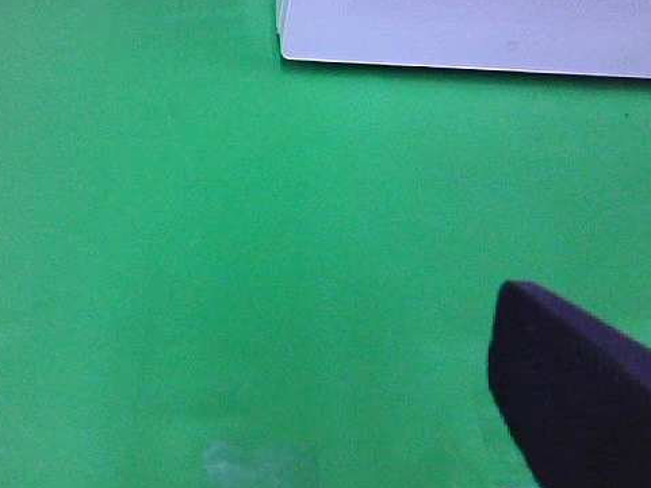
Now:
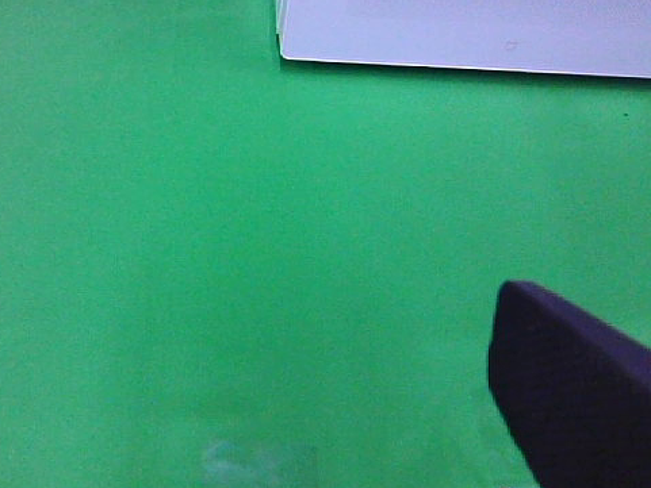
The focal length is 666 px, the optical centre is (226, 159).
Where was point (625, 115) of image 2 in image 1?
[626, 115]
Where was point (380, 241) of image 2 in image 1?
[381, 241]
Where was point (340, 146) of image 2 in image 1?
[340, 146]
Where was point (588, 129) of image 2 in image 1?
[588, 129]
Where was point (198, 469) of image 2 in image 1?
[198, 470]
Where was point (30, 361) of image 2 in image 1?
[30, 362]
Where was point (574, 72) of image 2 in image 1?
[575, 72]
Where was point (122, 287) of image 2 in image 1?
[122, 287]
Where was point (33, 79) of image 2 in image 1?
[32, 78]
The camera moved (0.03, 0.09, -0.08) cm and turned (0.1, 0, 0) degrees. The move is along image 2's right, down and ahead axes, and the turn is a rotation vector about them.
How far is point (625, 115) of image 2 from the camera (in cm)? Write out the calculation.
Match in image 1: (626, 115)
Lens distortion: small
Without the rotation = (626, 115) rotated by (-0.1, 0, 0) degrees = (626, 116)
Disparity in x = 626 − 625 = 1 px, too small to triangulate
Depth ≈ 53.1 cm
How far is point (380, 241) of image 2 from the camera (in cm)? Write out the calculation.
Match in image 1: (381, 241)
Lens distortion: small
Without the rotation = (381, 241) rotated by (-0.1, 0, 0) degrees = (381, 242)
Disparity in x = 381 − 380 = 1 px, too small to triangulate
Depth ≈ 44.3 cm
